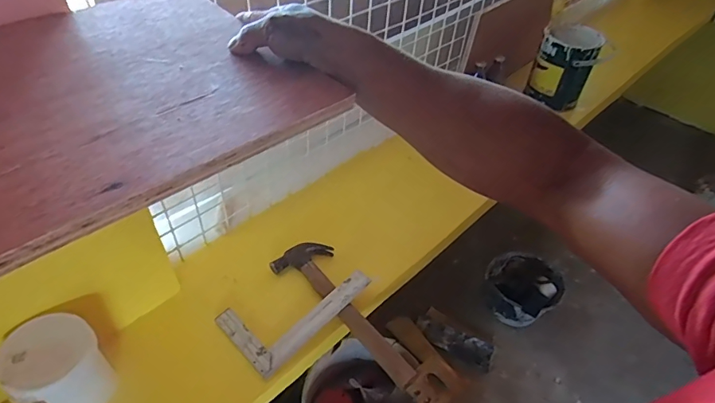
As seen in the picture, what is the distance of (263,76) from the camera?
0.41 metres

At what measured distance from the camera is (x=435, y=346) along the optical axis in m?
1.56

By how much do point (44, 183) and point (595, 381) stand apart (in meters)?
1.69

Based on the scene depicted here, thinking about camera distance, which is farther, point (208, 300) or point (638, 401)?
point (638, 401)

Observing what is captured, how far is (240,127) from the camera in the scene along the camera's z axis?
1.149ft

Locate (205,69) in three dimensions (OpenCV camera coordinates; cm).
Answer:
(-13.9, -12.0, 40.6)

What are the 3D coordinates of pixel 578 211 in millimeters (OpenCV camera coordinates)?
(160, 7, 324)

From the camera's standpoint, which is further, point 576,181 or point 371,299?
point 371,299

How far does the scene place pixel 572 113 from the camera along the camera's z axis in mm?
1389

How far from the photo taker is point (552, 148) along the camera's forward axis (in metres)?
0.34

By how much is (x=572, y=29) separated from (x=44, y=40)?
132.5 cm

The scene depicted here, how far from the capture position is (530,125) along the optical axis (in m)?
0.35

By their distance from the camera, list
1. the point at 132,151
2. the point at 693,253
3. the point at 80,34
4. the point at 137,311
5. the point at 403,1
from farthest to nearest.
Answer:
the point at 403,1
the point at 137,311
the point at 80,34
the point at 132,151
the point at 693,253

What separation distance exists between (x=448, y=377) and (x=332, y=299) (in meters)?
0.34

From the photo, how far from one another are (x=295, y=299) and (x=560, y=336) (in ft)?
3.53

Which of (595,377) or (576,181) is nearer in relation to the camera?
(576,181)

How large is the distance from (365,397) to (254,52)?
94.4 centimetres

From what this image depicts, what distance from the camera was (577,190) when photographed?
0.33m

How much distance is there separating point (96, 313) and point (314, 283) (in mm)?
380

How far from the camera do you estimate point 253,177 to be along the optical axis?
3.669 feet

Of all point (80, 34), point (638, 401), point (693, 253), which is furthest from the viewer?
point (638, 401)

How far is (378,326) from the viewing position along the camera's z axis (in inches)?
64.61

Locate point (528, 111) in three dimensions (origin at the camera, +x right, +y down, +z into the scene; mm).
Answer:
(134, -71, 352)
